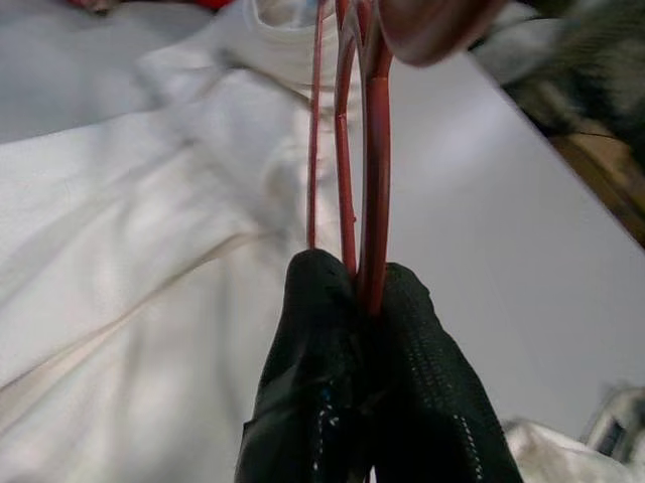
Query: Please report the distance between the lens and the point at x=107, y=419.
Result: 16.4 centimetres
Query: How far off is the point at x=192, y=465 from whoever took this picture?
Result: 18.0 centimetres
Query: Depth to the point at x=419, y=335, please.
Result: 6.5 centimetres
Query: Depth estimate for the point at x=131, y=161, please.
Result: 21.6 centimetres
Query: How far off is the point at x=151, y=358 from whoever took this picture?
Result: 18.1 centimetres
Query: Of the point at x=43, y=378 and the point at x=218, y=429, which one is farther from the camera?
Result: The point at x=218, y=429
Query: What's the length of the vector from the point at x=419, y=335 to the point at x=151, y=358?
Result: 15.2 centimetres
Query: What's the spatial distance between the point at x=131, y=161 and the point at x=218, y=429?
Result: 14.2 centimetres
